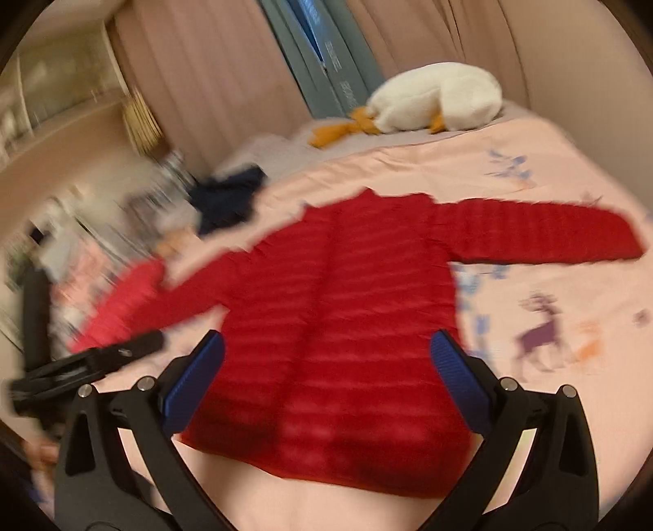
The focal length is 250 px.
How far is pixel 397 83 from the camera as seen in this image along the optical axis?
2.259ft

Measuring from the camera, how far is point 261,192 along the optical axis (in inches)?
31.65

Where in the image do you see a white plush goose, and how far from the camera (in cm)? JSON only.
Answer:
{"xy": [436, 102], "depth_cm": 62.0}

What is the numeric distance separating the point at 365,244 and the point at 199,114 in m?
1.554

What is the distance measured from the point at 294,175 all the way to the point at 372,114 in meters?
0.382

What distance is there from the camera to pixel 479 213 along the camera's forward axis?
1.242 feet

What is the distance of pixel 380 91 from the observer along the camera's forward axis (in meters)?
0.738

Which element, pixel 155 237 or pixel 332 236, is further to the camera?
pixel 155 237

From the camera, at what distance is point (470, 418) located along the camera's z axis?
0.217 feet

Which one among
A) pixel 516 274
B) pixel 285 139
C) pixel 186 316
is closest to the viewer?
pixel 516 274

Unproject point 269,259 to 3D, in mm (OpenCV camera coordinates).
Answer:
(-119, 0, 517)

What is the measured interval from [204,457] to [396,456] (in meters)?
0.243

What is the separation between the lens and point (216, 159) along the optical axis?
1518mm

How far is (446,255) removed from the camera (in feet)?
1.150

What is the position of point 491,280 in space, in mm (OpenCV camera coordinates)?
(237, 29, 305)

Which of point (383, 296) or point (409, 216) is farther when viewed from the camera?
point (409, 216)

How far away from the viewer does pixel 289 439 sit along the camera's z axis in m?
0.209

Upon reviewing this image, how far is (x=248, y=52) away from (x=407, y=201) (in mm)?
1374
